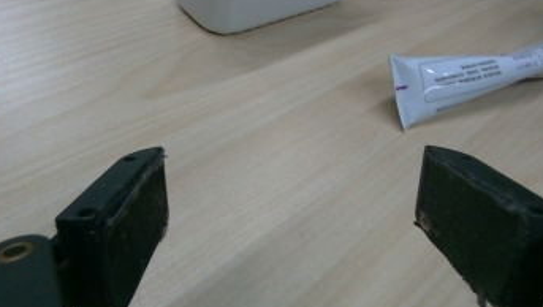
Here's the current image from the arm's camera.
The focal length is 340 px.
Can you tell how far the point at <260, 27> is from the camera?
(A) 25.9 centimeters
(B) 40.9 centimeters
A
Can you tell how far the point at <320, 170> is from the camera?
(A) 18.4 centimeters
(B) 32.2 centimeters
A
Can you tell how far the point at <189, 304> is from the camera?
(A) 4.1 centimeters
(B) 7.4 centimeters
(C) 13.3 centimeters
C
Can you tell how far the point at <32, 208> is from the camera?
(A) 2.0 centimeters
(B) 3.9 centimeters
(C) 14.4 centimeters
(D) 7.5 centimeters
C
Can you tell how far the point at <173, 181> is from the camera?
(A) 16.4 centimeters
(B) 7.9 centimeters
A
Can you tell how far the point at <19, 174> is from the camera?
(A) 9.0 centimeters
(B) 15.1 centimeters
B
